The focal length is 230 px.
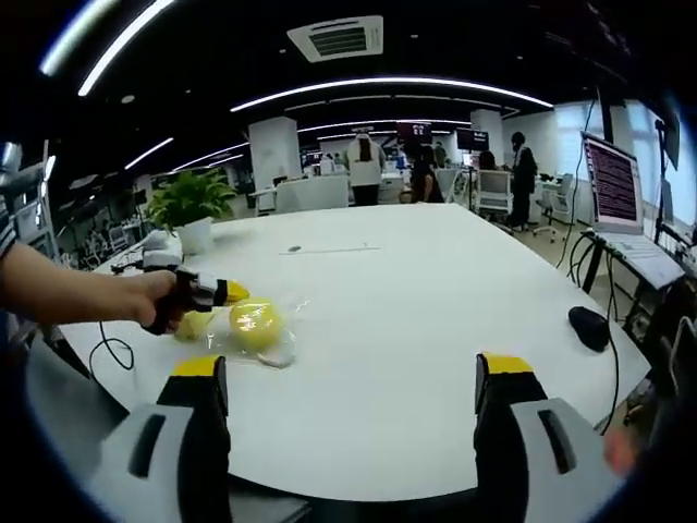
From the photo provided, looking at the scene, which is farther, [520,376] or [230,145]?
[230,145]

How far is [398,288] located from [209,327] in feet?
1.167

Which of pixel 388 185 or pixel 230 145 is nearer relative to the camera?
pixel 388 185

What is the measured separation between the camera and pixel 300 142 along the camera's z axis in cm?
510.9

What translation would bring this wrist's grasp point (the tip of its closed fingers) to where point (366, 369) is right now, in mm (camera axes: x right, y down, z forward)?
(7, 81, 126)

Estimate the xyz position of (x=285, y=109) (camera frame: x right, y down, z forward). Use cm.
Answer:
(-146.5, -333.1, 424.2)

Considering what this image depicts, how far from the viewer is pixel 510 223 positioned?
270.9cm

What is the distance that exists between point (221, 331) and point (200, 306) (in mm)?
76

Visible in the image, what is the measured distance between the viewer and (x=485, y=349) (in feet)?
0.815

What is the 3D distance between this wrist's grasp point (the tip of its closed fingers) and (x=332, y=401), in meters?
0.137

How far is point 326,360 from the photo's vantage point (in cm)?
27.4

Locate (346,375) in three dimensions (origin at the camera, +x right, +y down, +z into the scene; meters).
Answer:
(-0.005, 0.141, 0.248)

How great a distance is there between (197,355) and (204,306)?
0.276 ft

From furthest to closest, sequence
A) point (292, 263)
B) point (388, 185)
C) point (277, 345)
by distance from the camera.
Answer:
point (388, 185) > point (292, 263) > point (277, 345)

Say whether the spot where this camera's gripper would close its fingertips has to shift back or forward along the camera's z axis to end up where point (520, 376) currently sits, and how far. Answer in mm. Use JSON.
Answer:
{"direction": "back", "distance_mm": 63}

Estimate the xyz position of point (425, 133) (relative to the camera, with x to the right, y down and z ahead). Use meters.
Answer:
(1.086, -1.814, 2.884)

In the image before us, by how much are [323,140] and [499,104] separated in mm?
4403

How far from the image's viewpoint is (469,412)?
0.173 m

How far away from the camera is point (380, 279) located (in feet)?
1.490

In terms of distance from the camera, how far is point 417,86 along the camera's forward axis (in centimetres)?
368.6

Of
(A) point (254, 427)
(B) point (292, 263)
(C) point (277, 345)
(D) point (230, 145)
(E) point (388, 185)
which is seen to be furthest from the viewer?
(D) point (230, 145)

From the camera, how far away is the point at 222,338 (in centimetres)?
31.7

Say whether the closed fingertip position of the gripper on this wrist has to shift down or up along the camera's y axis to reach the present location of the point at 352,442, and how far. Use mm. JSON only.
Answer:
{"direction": "down", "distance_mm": 121}

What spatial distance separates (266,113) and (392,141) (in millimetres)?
3056

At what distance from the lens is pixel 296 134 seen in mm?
4839

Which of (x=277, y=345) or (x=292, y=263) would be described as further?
(x=292, y=263)

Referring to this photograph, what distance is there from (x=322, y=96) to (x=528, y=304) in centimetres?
508.1
